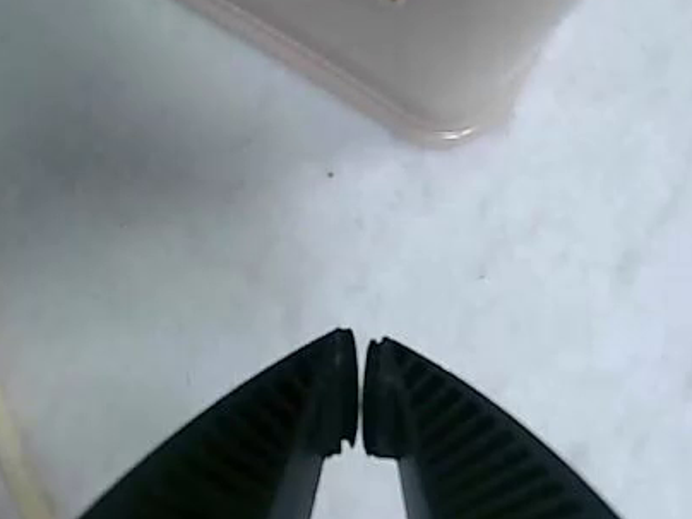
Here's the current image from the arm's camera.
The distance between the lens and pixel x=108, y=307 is 18cm.
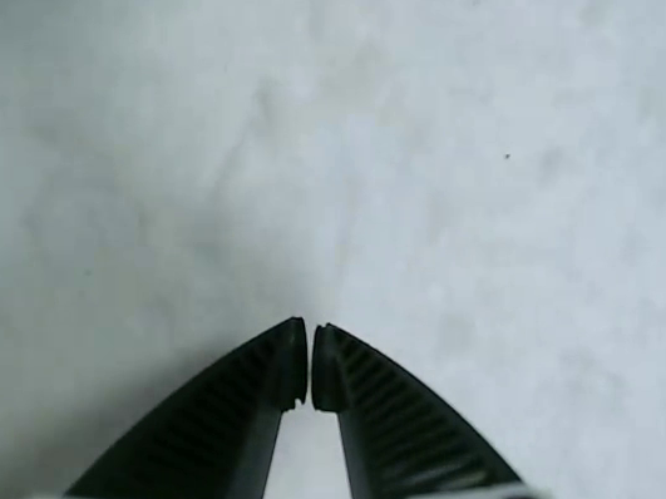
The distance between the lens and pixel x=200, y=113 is 14cm.
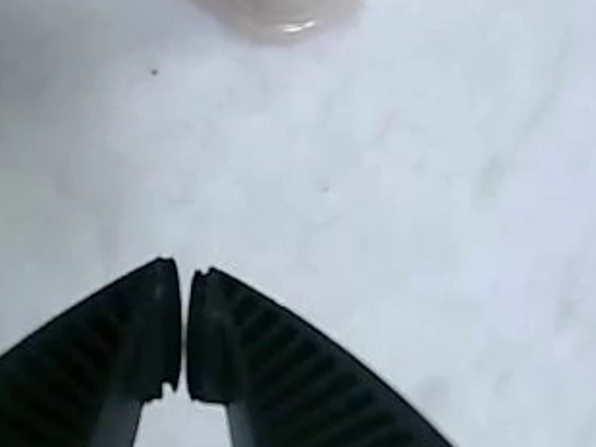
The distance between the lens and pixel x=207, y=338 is 12cm.
